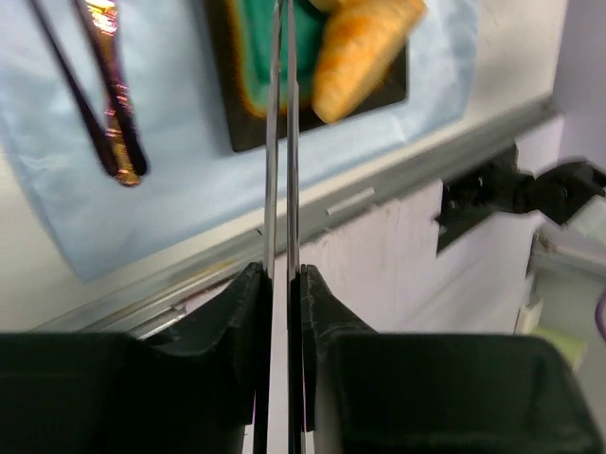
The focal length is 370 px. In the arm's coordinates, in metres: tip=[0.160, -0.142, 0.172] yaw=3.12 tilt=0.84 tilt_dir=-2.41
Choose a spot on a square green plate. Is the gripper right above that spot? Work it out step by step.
Square green plate: pixel (239, 23)
Spot straight below the gripper: (149, 194)
Gap right in the picture ≈ 0.072 m
Gap up in the picture ≈ 0.116 m
Picture right, in the arm's axes = (cos(yaw), sin(yaw)) = (cos(3.12), sin(3.12)) = (-1.000, 0.022)
Picture up, in the arm's axes = (-sin(yaw), cos(yaw)) = (-0.022, -1.000)
Move = gap right × picture right + gap up × picture up = 0.072 × (-1.000, 0.022) + 0.116 × (-0.022, -1.000) = (-0.075, -0.114) m
Target = tip + move = (0.160, -0.142) + (-0.075, -0.114) = (0.085, -0.256) m
Length of the move = √((-0.075)² + (-0.114)²) = 0.136 m
Lined up (within 0.02 m)? 0.136 ≥ 0.02, so no
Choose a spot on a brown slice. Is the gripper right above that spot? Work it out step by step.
Brown slice: pixel (366, 33)
Spot straight below the gripper: (149, 194)
Gap right in the picture ≈ 0.143 m
Gap up in the picture ≈ 0.109 m
Picture right, in the arm's axes = (cos(yaw), sin(yaw)) = (cos(3.12), sin(3.12)) = (-1.000, 0.022)
Picture up, in the arm's axes = (-sin(yaw), cos(yaw)) = (-0.022, -1.000)
Move = gap right × picture right + gap up × picture up = 0.143 × (-1.000, 0.022) + 0.109 × (-0.022, -1.000) = (-0.145, -0.106) m
Target = tip + move = (0.160, -0.142) + (-0.145, -0.106) = (0.015, -0.248) m
Length of the move = √((-0.145)² + (-0.106)²) = 0.180 m
Lined up (within 0.02 m)? 0.180 ≥ 0.02, so no
